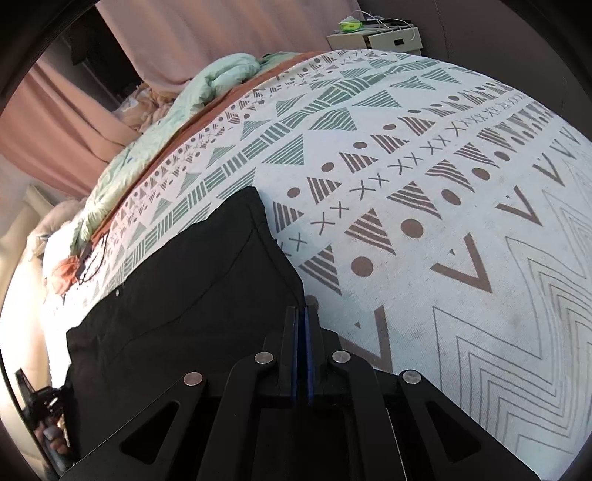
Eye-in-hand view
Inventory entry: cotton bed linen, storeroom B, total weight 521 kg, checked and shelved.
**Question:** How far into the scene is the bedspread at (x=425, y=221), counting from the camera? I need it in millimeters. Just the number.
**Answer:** 151

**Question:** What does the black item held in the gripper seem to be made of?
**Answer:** Fabric or cloth

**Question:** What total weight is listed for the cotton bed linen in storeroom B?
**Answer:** The listed total weight is 521 kg.

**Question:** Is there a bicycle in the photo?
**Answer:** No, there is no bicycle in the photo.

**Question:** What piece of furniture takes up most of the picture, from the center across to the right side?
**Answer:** Bed

